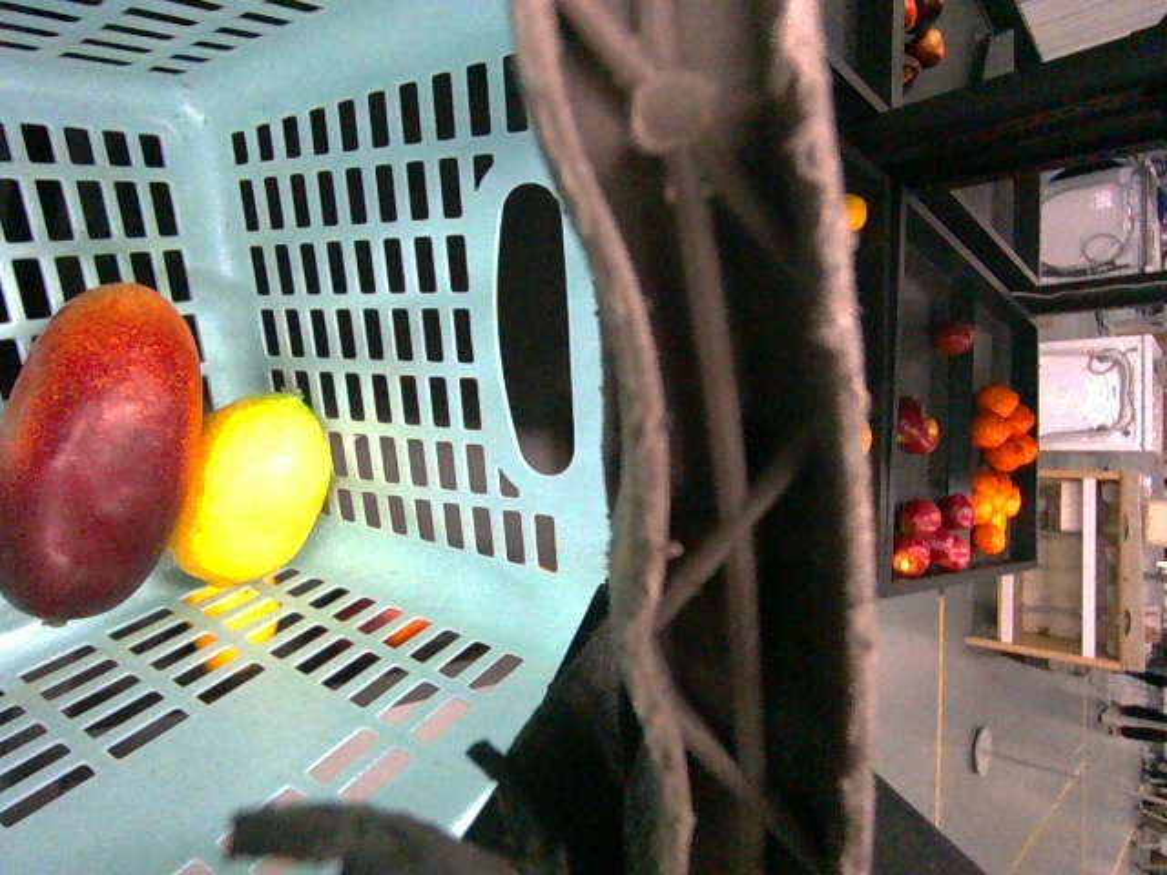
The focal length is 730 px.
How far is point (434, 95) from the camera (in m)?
0.25
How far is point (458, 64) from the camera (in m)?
0.24
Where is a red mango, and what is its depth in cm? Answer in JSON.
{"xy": [92, 447], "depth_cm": 21.8}
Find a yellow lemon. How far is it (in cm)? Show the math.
Location: (258, 482)
Edge pixels: (231, 581), (285, 394)
Span in the image = sqrt((285 - 231)^2 + (581 - 394)^2) = 195 px
Physical span: about 8.0 cm
Distance from the camera = focal length * physical span / span in the image = 730 * 8.0 / 195 = 29.9 cm
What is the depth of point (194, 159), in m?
0.29
